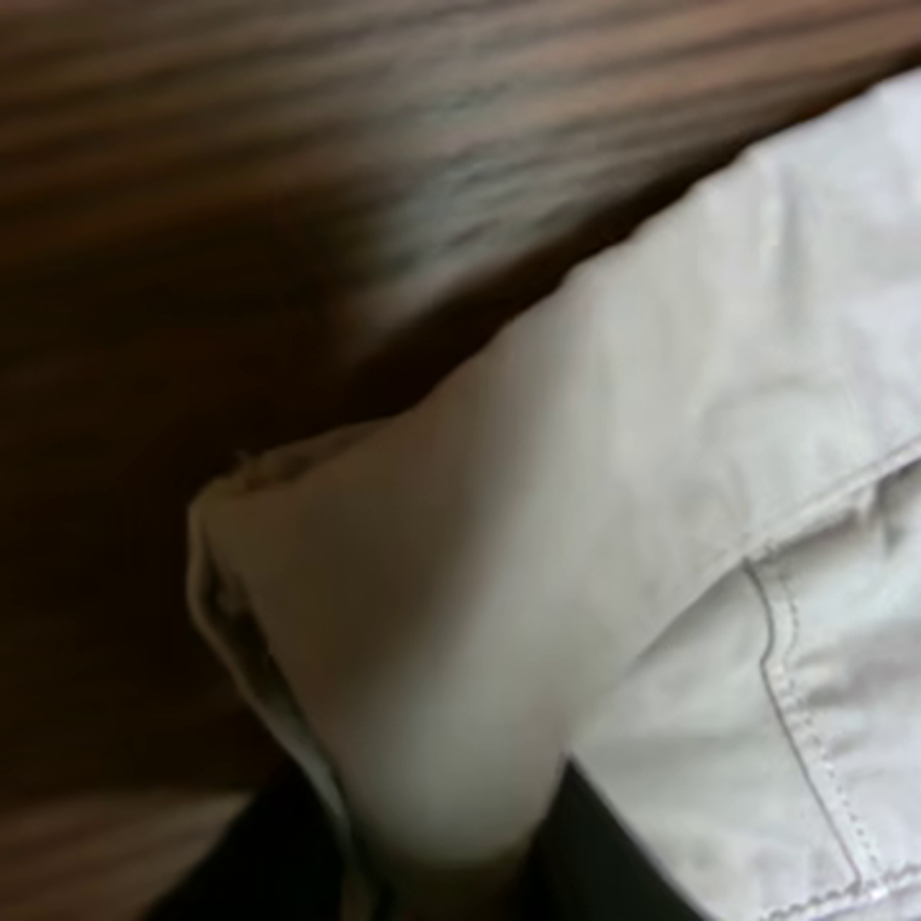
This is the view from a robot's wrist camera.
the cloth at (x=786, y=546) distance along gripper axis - 1.4cm
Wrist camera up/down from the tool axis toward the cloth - up
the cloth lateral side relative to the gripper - right
